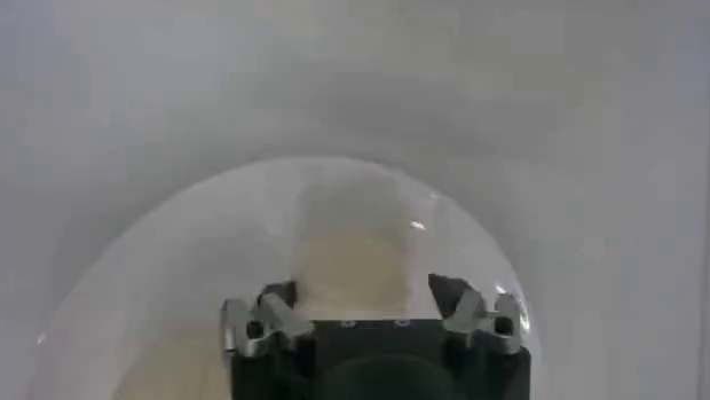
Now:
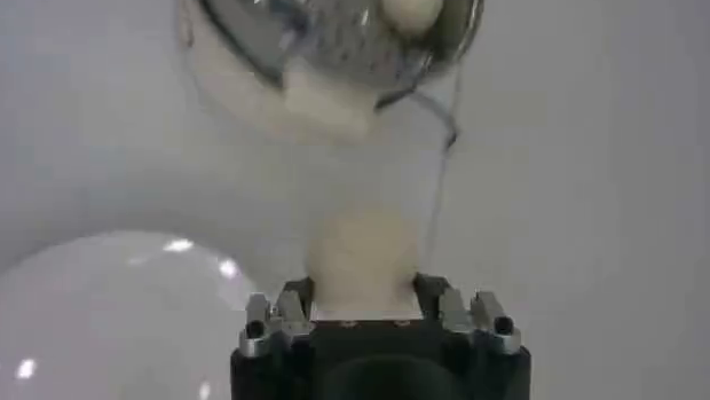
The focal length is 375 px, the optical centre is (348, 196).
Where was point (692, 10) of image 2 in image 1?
out of view
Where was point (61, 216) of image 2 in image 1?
[166, 154]
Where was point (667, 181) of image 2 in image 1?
out of view
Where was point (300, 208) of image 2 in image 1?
[519, 96]
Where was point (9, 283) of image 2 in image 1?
[116, 272]
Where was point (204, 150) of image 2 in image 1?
[358, 17]
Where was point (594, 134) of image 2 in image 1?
out of view
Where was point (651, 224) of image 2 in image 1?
out of view
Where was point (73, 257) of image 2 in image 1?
[199, 218]
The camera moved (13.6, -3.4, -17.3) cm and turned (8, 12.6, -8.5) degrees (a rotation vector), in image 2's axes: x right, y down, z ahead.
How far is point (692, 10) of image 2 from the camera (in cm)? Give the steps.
Same point in image 1: out of view, so can't triangulate
Depth by eye ≈ 59.4 cm
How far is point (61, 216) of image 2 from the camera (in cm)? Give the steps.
Same point in image 1: (166, 154)
Lens distortion: small
With the camera's turn undone = (166, 154) rotated by (-8, -12.6, 8.5) degrees = (59, 168)
Shift in y = 168 - 216 = -48 px
Pixels from centre = 168 - 196 = -28 px
Depth = (focal length · move down - pixels from centre · move ahead) / shift = (375 · (-3.4) - (-28) · (-17.3)) / (-48) = (-1275 - 484.4) / (-48) = -1759.4 / (-48) = 36.7 cm
